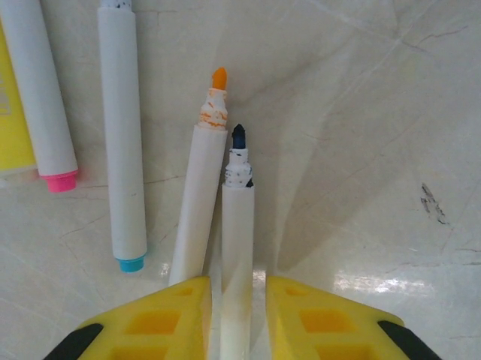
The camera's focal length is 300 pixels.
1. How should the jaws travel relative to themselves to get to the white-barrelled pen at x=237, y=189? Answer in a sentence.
I'd say 0.0 in left, 1.4 in up and 0.1 in forward.
